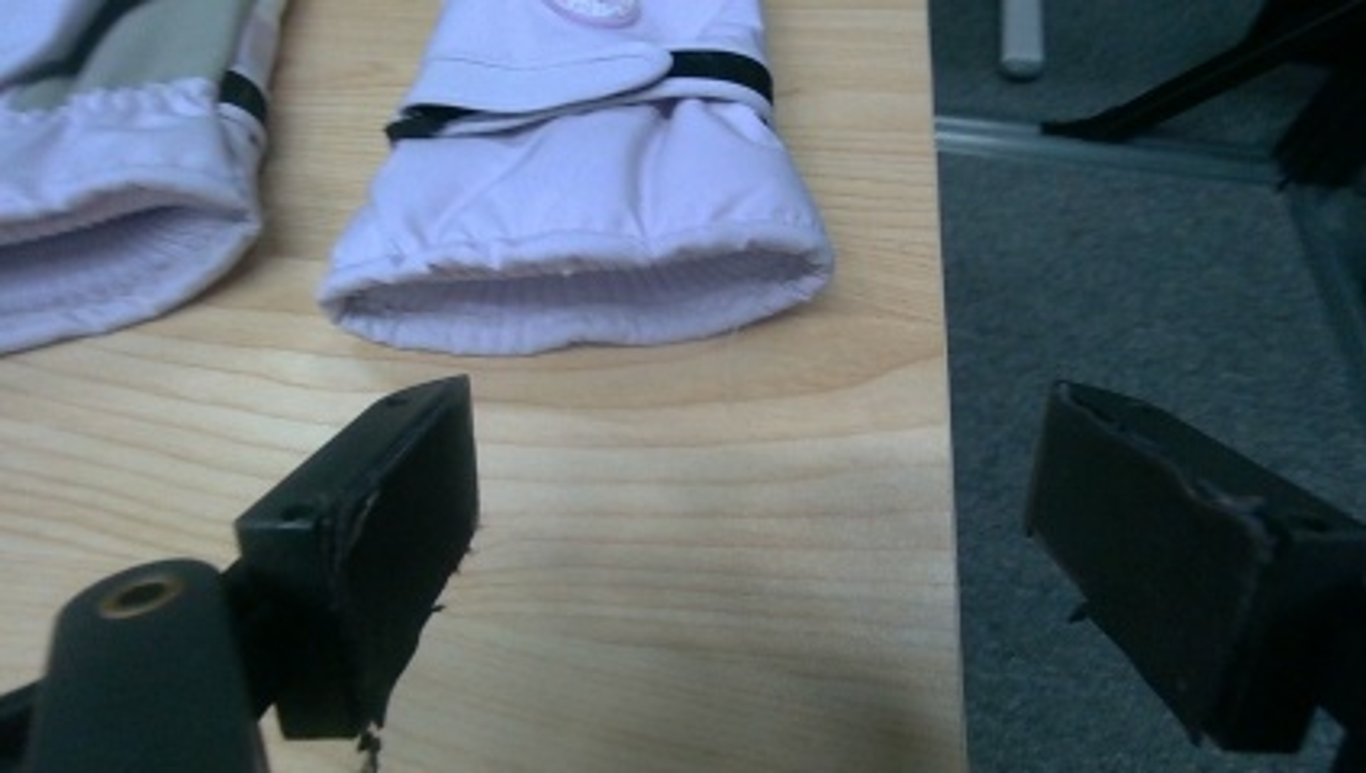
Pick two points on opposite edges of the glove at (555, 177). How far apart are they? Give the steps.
Real size ~ 9.9 cm
Edges: (378, 177), (797, 177)
Size in pixels = 797 - 378 = 419 px
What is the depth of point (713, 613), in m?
0.132
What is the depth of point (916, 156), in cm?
20.8
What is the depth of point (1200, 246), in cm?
104.2
